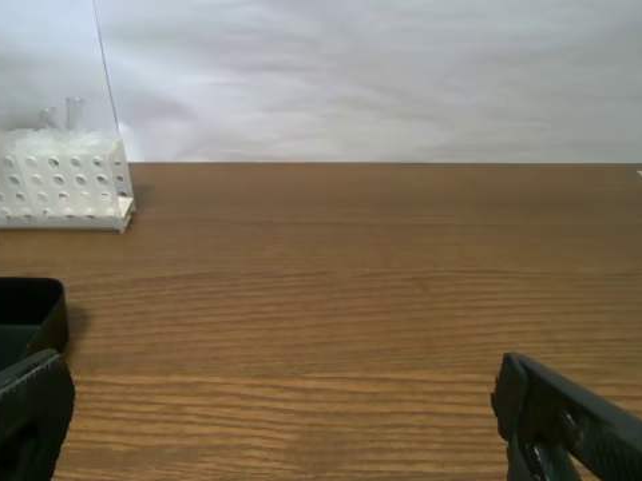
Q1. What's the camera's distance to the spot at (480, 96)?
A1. 60.4 cm

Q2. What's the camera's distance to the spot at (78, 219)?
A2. 43.9 cm

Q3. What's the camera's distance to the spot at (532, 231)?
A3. 50.3 cm

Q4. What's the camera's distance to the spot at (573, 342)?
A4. 35.8 cm

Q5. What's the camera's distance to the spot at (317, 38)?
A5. 54.3 cm

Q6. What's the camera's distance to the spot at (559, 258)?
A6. 46.1 cm

